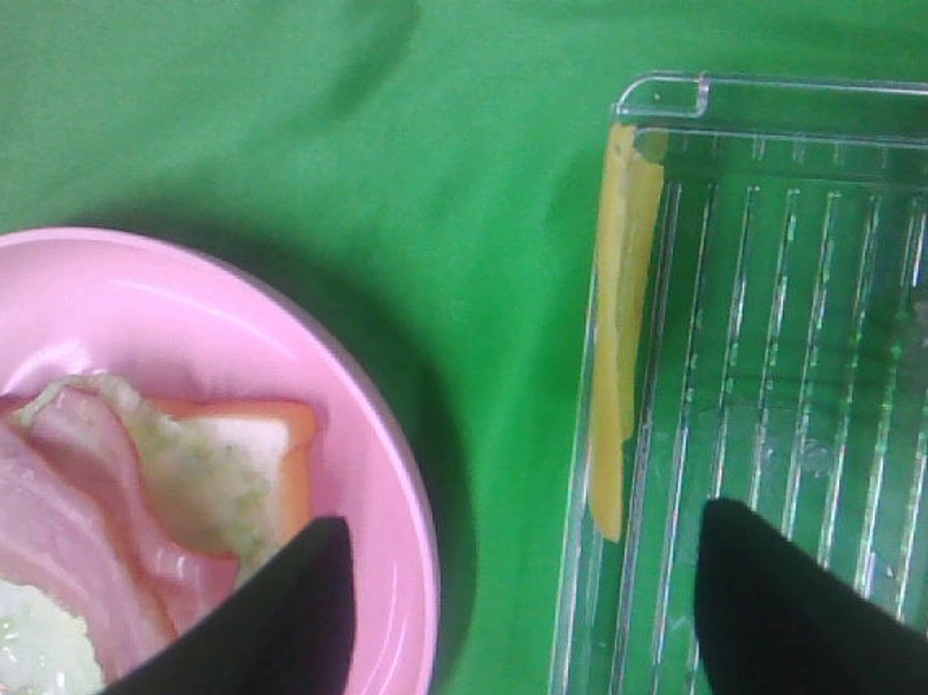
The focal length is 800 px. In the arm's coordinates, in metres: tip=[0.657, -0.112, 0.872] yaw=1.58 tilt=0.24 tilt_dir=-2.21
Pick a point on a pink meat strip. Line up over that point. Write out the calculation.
Pink meat strip: at (79, 434)
Where the gripper would land: (583, 371)
Offset right in the image ~ -0.140 m
Offset up in the image ~ -0.017 m
Image right, in the arm's axes = (cos(yaw), sin(yaw)) = (cos(1.58), sin(1.58)) = (-0.009, 1.000)
Image up, in the arm's axes = (-sin(yaw), cos(yaw)) = (-1.000, -0.009)
Move = offset right * image right + offset up * image up = -0.140 * (-0.009, 1.000) + (-0.017) * (-1.000, -0.009) = (0.018, -0.140) m
Target = tip + move = (0.657, -0.112) + (0.018, -0.140) = (0.675, -0.252) m
Distance to move = sqrt(0.018**2 + (-0.140)**2) = 0.141 m
Already lined up (within 0.02 m)? 0.141 >= 0.02, so no
